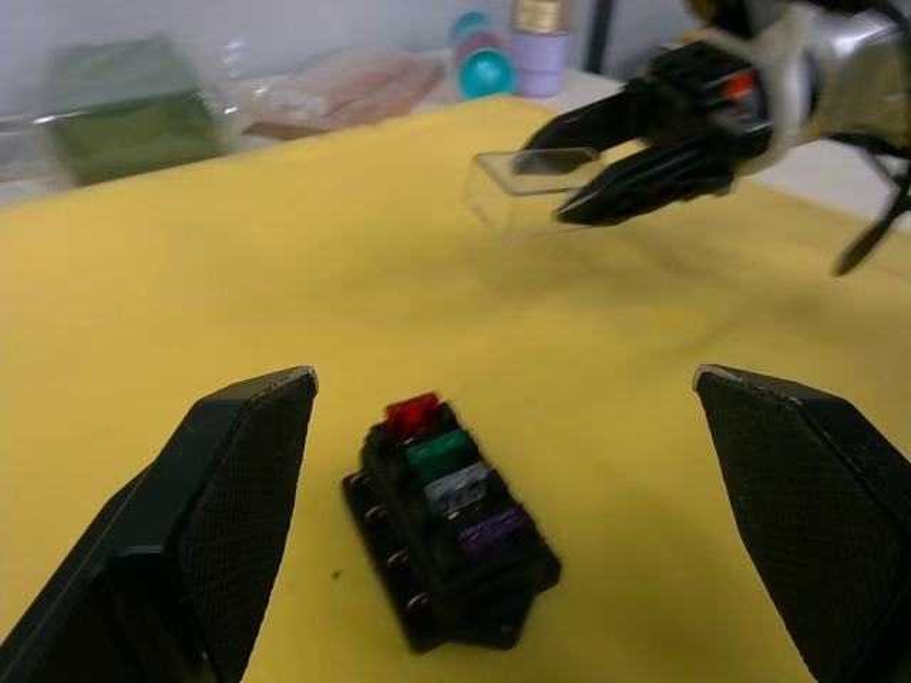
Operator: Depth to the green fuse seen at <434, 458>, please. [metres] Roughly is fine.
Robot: 0.17
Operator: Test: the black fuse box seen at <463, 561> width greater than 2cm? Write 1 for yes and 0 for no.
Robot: 1
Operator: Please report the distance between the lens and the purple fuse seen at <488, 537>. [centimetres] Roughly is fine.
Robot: 16
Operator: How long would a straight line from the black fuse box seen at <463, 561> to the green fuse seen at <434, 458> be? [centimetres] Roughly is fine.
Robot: 3
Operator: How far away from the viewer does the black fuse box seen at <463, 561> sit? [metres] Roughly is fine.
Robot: 0.15
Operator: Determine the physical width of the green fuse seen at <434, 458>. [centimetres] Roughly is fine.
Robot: 1
